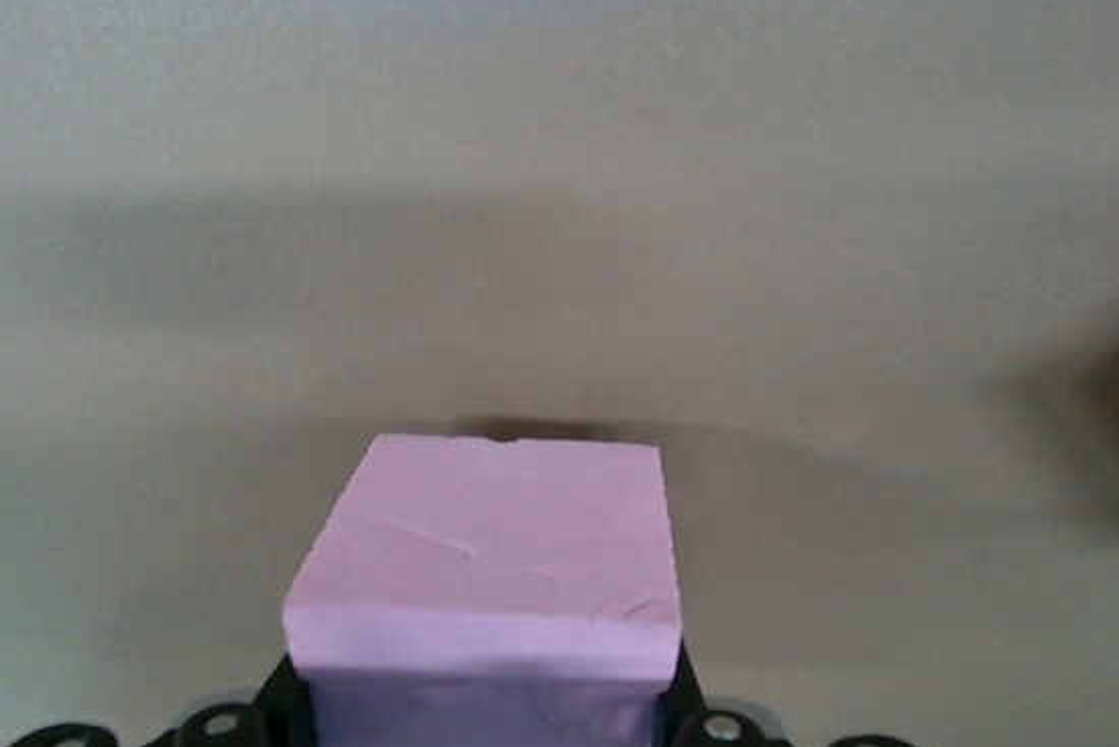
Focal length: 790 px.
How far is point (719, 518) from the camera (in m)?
0.20
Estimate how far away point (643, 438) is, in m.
0.19
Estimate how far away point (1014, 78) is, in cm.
15.3
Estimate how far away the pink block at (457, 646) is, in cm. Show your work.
Real size ≈ 6.2 cm
Opposite edges: (289, 646), (676, 646)
Apparent size = 676 - 289 = 387 px
Distance = focal length · real size / apparent size = 790 · 6.2 / 387 = 12.7 cm
